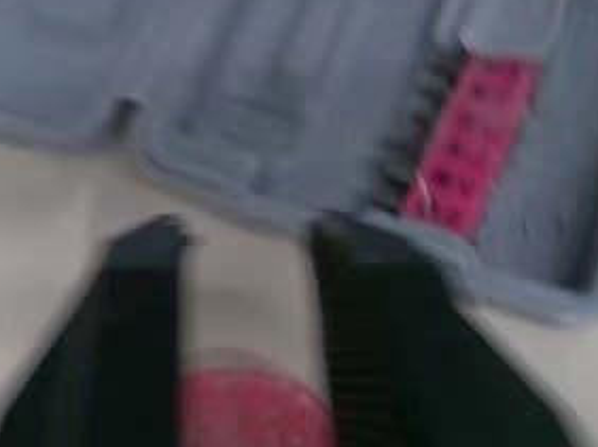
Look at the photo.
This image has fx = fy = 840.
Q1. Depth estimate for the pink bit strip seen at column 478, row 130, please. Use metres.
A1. 0.20 m

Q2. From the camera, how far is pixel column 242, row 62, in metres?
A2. 0.22 m

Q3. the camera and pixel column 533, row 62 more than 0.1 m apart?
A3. yes

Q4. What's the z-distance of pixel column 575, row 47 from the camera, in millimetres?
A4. 207 mm

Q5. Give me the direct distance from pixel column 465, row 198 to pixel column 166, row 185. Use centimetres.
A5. 7 cm

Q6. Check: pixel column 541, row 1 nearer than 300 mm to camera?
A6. yes

